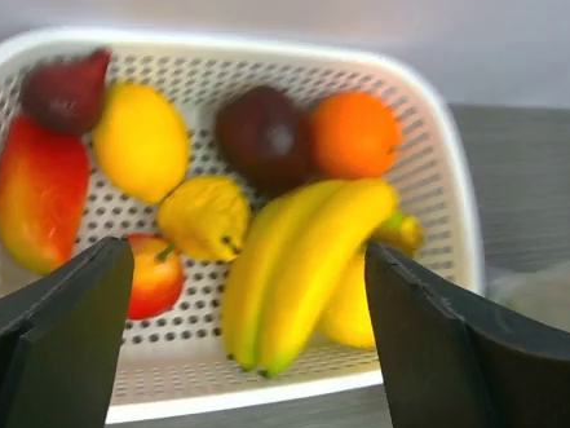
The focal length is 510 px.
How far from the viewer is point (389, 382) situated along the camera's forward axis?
128 mm

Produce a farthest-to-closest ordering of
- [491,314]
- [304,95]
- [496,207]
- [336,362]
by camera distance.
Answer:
1. [496,207]
2. [304,95]
3. [336,362]
4. [491,314]

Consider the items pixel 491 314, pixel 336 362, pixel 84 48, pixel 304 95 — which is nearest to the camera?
pixel 491 314

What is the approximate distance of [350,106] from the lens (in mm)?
394

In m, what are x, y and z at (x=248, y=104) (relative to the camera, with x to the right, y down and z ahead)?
(-0.026, -0.079, 0.363)

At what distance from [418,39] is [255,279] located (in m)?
0.22

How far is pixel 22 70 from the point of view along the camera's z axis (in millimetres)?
313

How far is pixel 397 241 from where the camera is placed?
0.41 metres

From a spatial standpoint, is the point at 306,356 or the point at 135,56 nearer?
the point at 135,56

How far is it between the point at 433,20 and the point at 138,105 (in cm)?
21.8

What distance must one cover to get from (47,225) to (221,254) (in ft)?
0.37

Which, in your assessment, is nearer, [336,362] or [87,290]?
[87,290]

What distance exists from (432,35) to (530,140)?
9.12 inches

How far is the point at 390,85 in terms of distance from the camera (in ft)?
1.35

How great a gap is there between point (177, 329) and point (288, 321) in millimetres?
109

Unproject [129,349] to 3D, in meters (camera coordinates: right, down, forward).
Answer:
(-0.111, 0.097, 0.362)

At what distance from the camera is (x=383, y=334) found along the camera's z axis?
0.438ft

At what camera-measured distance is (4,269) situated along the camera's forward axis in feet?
1.10

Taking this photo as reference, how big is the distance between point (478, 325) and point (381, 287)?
0.05 meters

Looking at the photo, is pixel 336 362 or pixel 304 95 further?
pixel 304 95

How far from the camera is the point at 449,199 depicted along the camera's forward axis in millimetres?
400

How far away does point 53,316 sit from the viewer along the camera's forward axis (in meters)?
0.09

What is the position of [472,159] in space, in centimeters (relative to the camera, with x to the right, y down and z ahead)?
(18.8, -5.5, 51.8)
